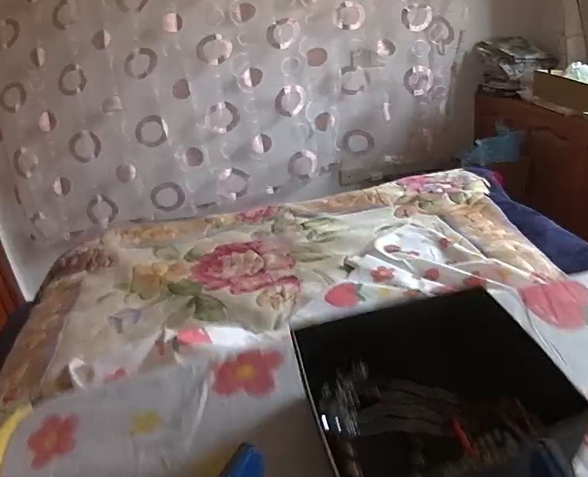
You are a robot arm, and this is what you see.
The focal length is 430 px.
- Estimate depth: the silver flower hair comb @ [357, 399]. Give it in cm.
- 24.2 cm
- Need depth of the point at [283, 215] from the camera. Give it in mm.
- 1308 mm
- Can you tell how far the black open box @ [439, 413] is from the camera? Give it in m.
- 0.230 m
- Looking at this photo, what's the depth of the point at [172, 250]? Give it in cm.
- 118.3 cm
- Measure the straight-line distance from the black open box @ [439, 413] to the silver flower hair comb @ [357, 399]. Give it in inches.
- 2.0 in
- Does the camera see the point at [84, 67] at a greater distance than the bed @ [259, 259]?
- yes
